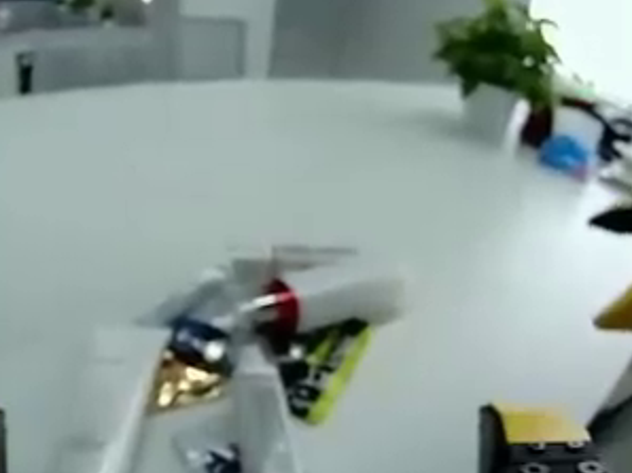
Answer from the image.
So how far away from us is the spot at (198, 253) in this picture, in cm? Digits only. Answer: 43.3
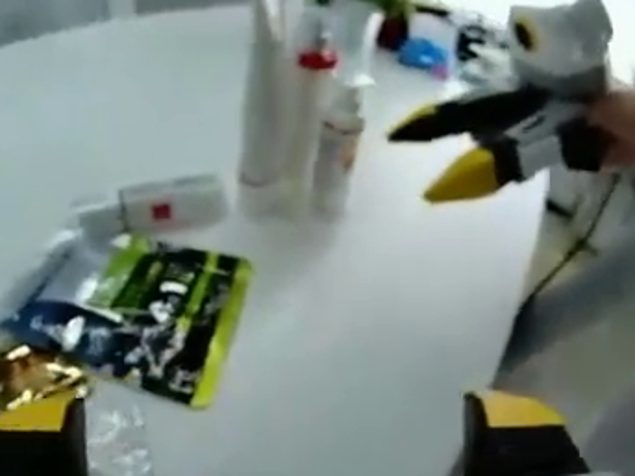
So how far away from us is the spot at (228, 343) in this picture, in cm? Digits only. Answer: 22.9
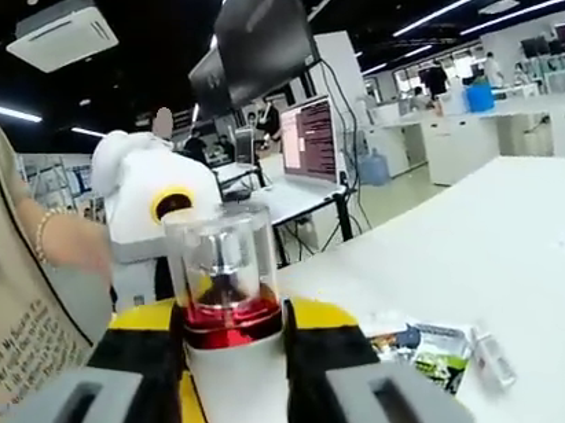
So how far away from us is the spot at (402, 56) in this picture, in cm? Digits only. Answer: 488.1
